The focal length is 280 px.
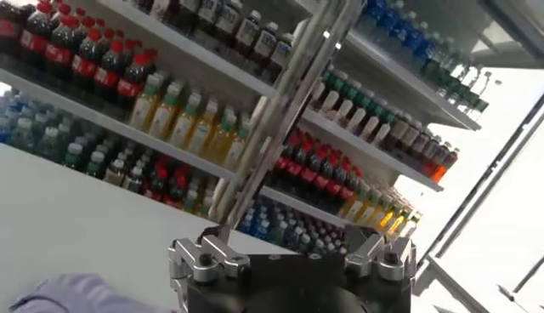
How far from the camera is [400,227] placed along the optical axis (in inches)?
54.31

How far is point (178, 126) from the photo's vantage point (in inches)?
39.60

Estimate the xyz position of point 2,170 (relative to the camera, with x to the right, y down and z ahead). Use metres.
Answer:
(-0.383, 0.013, 0.395)

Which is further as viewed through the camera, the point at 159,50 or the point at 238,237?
the point at 159,50

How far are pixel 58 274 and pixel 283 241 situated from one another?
1015 millimetres

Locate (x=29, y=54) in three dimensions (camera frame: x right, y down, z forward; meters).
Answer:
(-0.739, -0.326, 0.848)

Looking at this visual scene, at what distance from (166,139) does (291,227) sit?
2.190 ft

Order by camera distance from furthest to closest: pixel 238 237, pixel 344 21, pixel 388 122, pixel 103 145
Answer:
pixel 388 122 > pixel 103 145 > pixel 344 21 > pixel 238 237

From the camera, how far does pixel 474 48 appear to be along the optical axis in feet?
4.831

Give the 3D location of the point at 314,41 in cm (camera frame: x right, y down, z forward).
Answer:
(14.5, -40.4, 94.5)

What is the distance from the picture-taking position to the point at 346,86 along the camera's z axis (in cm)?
114.7

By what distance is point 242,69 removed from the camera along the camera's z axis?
1.022 m

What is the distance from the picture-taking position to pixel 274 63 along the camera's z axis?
105.3 cm

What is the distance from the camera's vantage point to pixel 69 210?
39.5 cm

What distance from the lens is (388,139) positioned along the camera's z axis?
1266 millimetres

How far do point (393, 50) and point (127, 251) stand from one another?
1212 millimetres

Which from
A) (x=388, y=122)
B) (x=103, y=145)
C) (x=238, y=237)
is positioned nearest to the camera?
(x=238, y=237)

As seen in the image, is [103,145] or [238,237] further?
[103,145]

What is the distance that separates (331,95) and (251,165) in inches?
16.99

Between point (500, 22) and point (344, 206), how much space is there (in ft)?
3.500

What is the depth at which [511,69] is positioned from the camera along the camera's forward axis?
149.3 centimetres

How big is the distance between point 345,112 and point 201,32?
0.630 meters

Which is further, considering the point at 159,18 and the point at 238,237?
the point at 159,18
